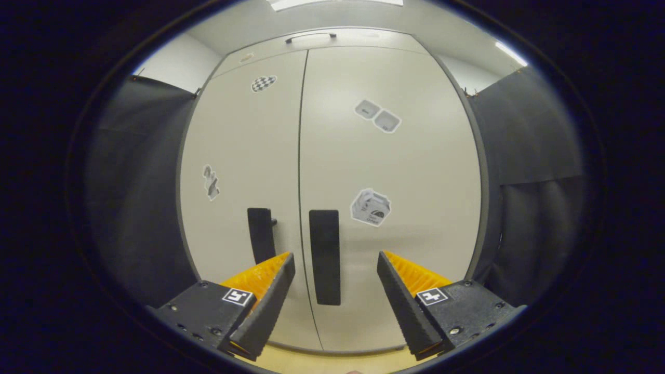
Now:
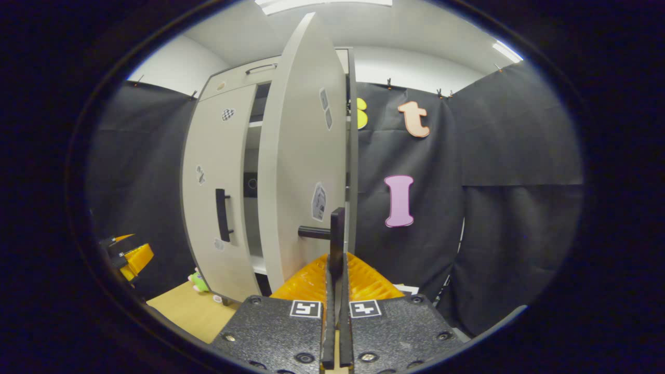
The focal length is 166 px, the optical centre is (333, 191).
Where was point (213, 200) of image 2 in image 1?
[241, 227]
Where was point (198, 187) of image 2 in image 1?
[210, 202]
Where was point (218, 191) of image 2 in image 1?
[258, 211]
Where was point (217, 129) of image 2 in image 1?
[244, 104]
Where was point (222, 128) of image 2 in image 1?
[254, 101]
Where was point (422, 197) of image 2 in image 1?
hidden
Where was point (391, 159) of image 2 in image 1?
hidden
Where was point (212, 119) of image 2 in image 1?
[234, 92]
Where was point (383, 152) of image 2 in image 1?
hidden
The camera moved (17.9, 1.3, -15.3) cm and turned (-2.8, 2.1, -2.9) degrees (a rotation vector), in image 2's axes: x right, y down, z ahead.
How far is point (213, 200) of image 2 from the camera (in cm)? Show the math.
Same point in image 1: (241, 227)
Lens distortion: too large to triangulate
Depth ≈ 35.8 cm
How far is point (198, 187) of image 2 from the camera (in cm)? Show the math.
Same point in image 1: (210, 202)
Lens distortion: too large to triangulate
Depth ≈ 35.9 cm
